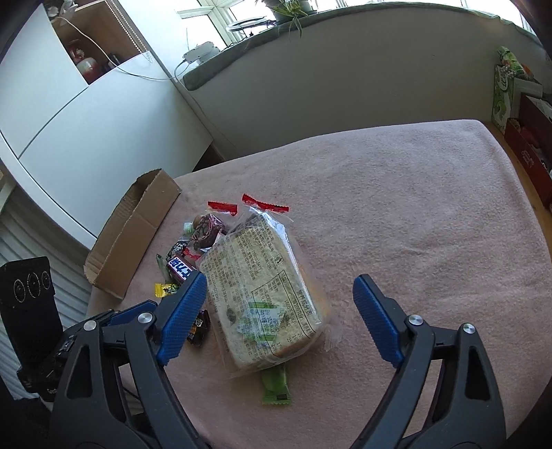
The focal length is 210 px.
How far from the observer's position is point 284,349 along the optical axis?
117mm

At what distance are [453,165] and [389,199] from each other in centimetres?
9.6

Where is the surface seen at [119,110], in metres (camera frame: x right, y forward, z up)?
(-0.498, 0.470, 0.341)

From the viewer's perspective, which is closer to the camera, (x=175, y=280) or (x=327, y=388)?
(x=327, y=388)

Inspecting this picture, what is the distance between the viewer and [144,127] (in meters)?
0.56

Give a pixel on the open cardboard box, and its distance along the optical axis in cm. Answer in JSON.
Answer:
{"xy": [131, 235], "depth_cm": 29.9}

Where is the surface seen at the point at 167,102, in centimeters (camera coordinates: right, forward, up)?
(-41.5, 64.3, 43.7)

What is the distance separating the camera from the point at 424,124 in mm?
223

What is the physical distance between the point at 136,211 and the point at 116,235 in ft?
0.58

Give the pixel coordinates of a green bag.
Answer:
(510, 61)

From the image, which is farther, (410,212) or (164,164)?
(164,164)

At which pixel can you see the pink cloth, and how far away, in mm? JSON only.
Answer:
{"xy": [414, 207], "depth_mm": 172}

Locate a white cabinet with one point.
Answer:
(86, 121)

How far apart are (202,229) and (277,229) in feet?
0.42

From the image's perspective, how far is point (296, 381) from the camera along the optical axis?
12.7 cm

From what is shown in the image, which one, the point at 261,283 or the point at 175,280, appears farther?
the point at 175,280

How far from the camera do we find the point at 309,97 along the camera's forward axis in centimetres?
61.8

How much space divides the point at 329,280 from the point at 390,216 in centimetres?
8.2

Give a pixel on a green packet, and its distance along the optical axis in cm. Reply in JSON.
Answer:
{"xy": [274, 383], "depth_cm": 12.8}

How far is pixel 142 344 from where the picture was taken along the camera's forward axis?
0.05 metres

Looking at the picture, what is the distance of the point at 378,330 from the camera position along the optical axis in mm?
75

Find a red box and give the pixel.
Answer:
[528,152]

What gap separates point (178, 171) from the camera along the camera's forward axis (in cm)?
70.8
